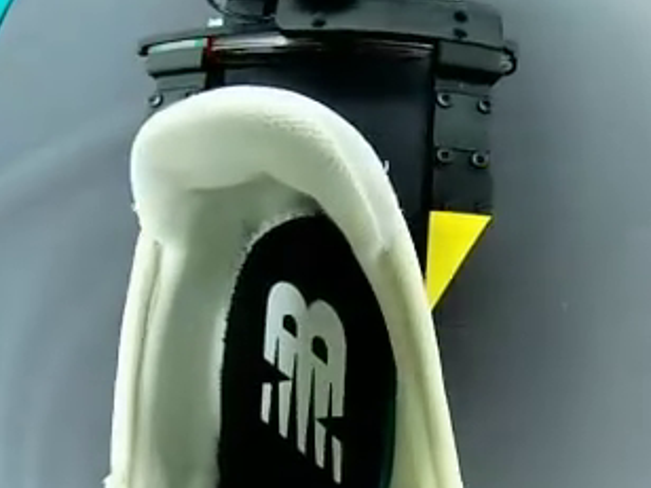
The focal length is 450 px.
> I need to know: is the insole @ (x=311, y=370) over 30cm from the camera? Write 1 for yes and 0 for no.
0
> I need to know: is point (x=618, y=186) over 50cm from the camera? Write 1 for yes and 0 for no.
0
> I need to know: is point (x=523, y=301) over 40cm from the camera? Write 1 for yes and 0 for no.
0
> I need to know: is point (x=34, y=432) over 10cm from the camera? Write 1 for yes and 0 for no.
1
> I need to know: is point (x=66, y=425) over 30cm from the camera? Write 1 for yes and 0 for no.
0
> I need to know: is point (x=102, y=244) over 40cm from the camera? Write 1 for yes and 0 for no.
0
